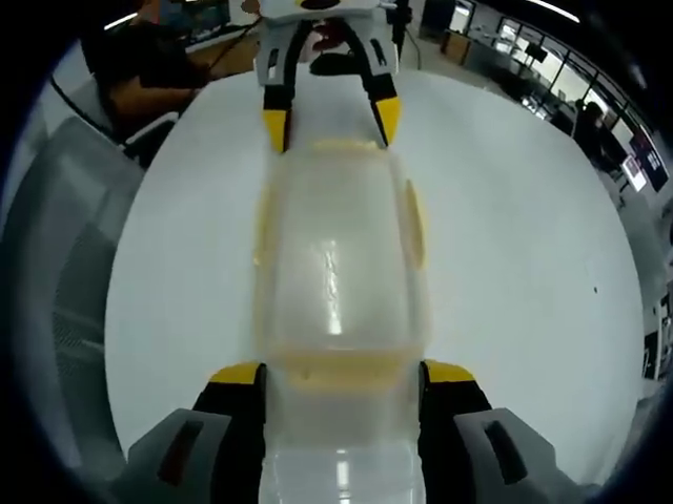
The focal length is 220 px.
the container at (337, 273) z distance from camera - 13.9 centimetres
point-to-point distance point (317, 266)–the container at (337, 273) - 1.3 centimetres
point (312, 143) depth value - 19.9 centimetres
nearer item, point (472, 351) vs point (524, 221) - point (472, 351)
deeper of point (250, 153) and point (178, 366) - point (250, 153)
